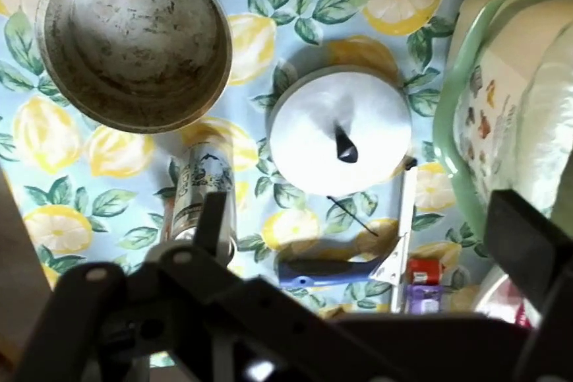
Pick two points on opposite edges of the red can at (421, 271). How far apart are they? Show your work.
True span ≈ 4.7 cm
Opposite edges: (406, 271), (441, 272)
Apparent span = √((441 - 406)² + (272 - 271)²) = 35 px
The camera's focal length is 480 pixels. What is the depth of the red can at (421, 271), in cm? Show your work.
Depth = focal length · true span / apparent span = 480 · 4.7 / 35 = 64.5 cm
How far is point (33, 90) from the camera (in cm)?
47.8
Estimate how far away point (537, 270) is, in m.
0.131
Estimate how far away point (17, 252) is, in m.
1.572
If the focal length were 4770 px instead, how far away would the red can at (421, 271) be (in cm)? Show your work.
Depth = focal length · true span / apparent span = 4770 · 4.7 / 35 = 640.5 cm
